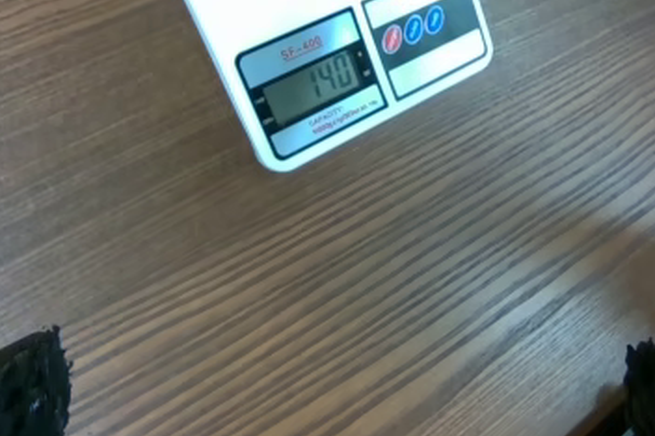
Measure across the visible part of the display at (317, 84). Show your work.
Real size ≈ 4.9 cm
Endpoints: (269, 109), (354, 66)
Apparent size = sqrt((354 - 269)^2 + (109 - 66)^2) = 95 px
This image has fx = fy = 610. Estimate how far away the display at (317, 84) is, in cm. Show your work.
Distance = focal length * real size / apparent size = 610 * 4.9 / 95 = 31.5 cm
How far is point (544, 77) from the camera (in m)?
0.38
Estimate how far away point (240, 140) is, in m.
0.30
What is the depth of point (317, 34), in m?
0.29
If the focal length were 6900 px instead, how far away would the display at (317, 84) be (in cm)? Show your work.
Distance = focal length * real size / apparent size = 6900 * 4.9 / 95 = 355.9 cm
